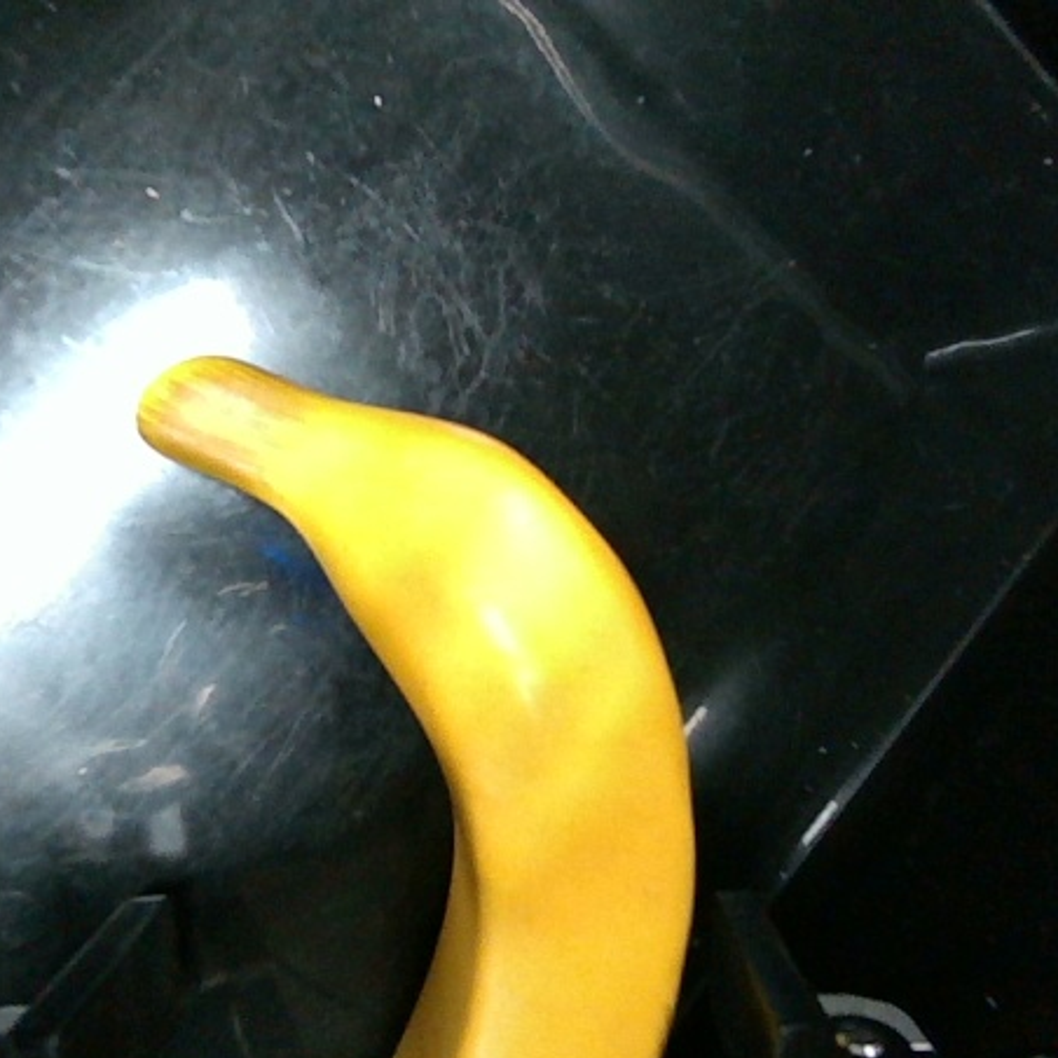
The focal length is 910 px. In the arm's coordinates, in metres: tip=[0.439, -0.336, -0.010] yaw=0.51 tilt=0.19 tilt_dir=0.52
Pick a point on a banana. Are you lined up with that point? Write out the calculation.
Banana: at (523, 773)
Going straight down, the gripper lands at: (448, 914)
Error right in the image ≈ 0.006 m
Error up in the image ≈ 0.039 m
Image right, in the arm's axes = (cos(yaw), sin(yaw)) = (cos(0.51), sin(0.51)) = (0.873, 0.488)
Image up, in the arm's axes = (-sin(yaw), cos(yaw)) = (-0.488, 0.873)
Move = error right × image right + error up × image up = 0.006 × (0.873, 0.488) + 0.039 × (-0.488, 0.873) = (-0.014, 0.037) m
New position = tip + move = (0.439, -0.336) + (-0.014, 0.037) = (0.425, -0.299) m
Distance to move = √((-0.014)² + 0.037²) = 0.040 m
Lined up (within 0.02 m)? 0.040 ≥ 0.02, so no
